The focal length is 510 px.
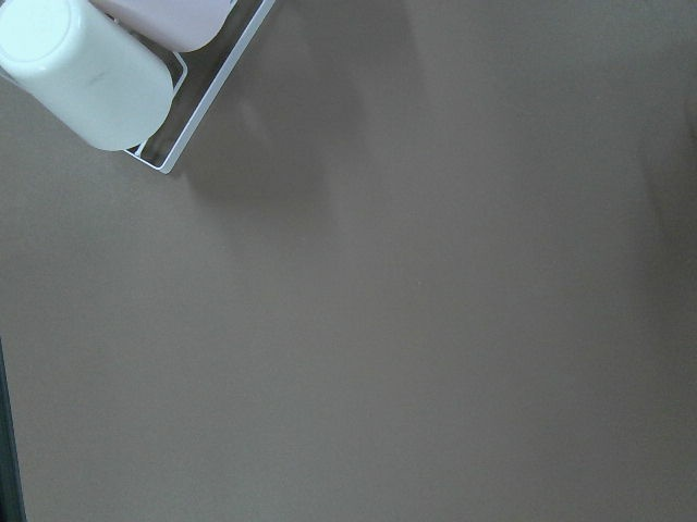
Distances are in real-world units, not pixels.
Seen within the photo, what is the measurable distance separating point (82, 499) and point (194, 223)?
0.242 metres

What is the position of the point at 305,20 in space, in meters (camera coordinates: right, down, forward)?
(-0.036, -0.204, 0.423)

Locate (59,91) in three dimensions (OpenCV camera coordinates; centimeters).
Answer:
(-16.1, -9.6, 28.1)

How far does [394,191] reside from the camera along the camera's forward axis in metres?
0.406

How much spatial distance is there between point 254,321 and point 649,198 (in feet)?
1.062

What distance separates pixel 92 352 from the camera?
1.369ft

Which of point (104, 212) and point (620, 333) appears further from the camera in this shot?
point (104, 212)

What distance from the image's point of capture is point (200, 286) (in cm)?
41.4

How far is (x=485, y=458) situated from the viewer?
386 mm

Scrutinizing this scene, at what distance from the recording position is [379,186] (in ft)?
1.337

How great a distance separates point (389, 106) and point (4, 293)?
1.178ft

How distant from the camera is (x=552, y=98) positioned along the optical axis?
40.1 centimetres

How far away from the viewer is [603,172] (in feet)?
1.293

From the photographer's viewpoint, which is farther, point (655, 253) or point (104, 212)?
point (104, 212)

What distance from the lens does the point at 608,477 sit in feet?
1.240

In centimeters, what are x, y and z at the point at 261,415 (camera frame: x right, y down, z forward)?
(-6.9, 12.1, 40.2)

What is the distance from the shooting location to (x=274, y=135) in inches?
16.45

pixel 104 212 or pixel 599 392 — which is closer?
pixel 599 392

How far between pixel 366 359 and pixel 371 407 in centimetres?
3.7

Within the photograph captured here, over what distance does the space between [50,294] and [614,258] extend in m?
0.457

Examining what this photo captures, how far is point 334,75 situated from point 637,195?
0.257 meters
